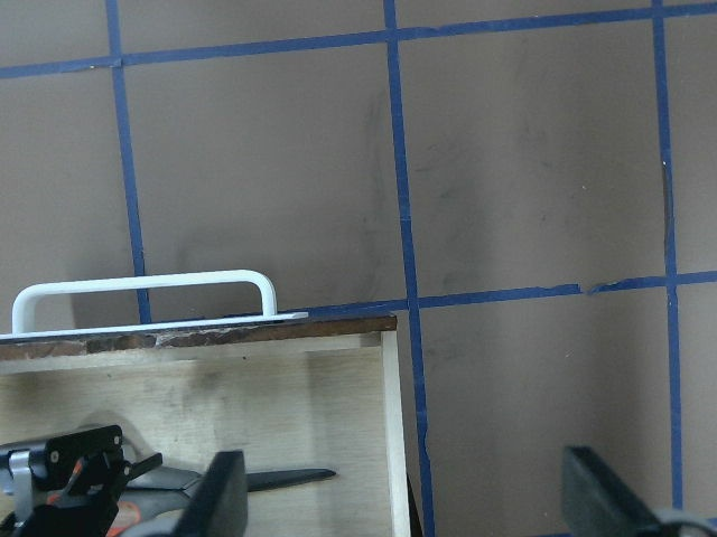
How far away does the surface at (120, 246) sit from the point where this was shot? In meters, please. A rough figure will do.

0.47 meters.

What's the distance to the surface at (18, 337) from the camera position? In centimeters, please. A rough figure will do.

32 centimeters.

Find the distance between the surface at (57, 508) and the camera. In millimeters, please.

245 millimeters.

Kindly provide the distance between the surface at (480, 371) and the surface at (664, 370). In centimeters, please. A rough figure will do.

17 centimeters.

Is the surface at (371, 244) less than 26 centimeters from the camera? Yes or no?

No.

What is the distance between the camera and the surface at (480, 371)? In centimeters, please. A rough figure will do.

48 centimeters.

